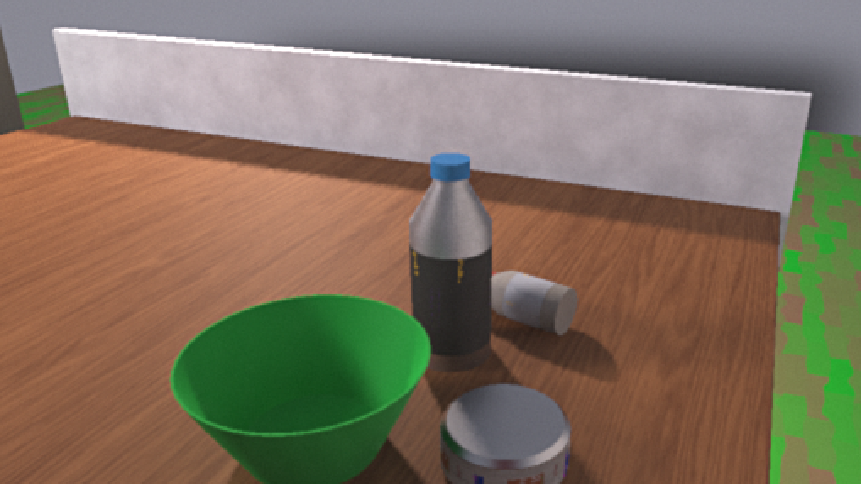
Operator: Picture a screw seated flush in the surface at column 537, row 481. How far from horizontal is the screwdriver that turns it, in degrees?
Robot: Approximately 0°
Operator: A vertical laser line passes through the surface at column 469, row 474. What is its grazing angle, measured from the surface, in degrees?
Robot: Approximately 0°
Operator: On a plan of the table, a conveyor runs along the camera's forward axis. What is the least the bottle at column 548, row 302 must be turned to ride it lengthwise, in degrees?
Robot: Approximately 52°
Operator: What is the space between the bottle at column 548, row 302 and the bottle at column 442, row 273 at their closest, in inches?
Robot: Approximately 1 in
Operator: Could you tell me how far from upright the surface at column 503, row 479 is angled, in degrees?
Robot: Approximately 0°
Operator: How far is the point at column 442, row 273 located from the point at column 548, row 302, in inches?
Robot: Approximately 5 in
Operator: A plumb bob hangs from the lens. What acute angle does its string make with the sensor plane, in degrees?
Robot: Approximately 24°
